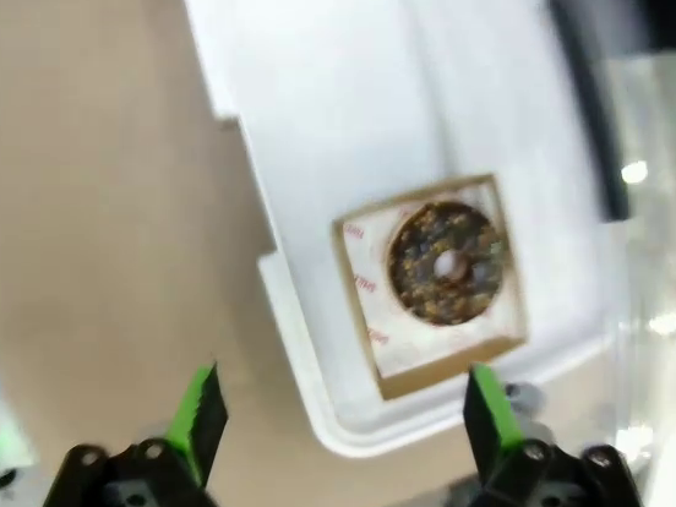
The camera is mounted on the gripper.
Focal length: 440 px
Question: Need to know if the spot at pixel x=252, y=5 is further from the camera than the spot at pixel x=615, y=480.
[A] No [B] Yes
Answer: B

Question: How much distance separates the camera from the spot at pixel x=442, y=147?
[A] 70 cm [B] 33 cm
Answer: B

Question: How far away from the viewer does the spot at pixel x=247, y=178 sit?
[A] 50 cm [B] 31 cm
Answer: B

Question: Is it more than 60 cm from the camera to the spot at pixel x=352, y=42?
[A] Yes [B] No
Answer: B

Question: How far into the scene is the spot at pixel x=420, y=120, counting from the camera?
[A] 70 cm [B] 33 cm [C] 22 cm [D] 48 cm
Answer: B

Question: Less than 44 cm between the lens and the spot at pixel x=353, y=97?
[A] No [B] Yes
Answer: B

